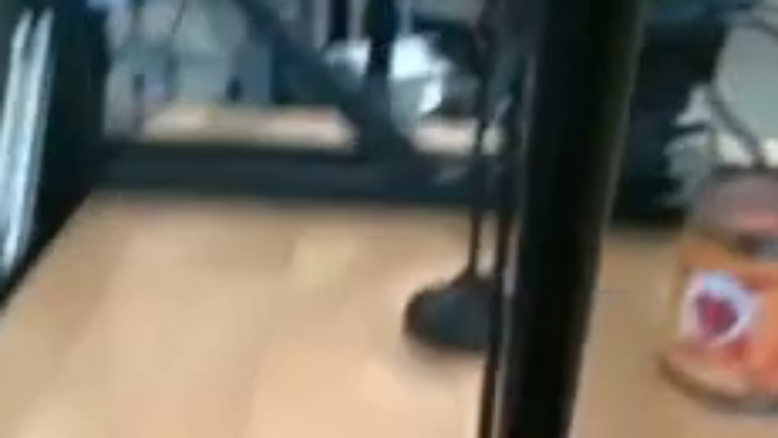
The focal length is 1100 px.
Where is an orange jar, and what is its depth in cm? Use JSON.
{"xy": [762, 254], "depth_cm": 47.4}
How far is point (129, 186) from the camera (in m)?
0.706
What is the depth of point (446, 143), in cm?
76.3
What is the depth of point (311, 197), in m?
0.707
